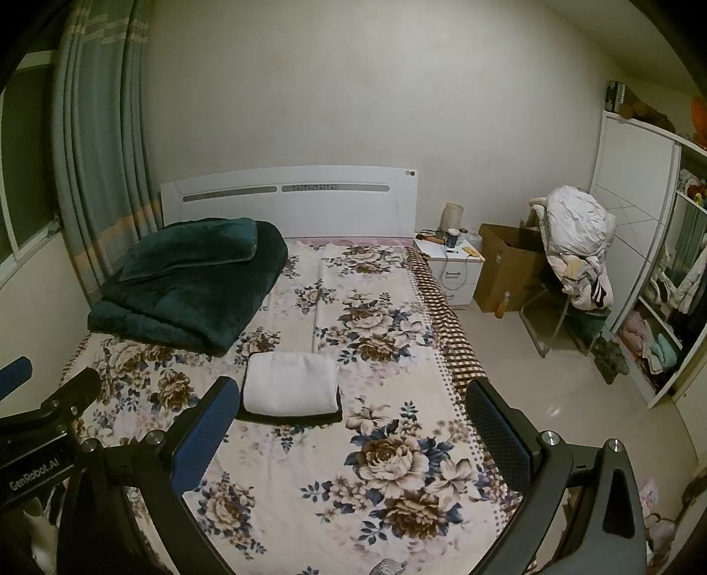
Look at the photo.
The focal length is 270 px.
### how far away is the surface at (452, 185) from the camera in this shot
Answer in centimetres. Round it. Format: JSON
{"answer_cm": 178}

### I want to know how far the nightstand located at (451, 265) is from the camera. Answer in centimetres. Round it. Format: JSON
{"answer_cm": 188}

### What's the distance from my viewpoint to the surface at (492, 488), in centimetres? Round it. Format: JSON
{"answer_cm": 60}

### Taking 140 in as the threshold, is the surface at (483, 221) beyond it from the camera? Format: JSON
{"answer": false}

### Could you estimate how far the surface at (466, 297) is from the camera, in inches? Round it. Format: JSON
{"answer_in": 81}

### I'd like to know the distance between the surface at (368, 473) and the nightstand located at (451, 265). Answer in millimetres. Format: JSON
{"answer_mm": 1572}

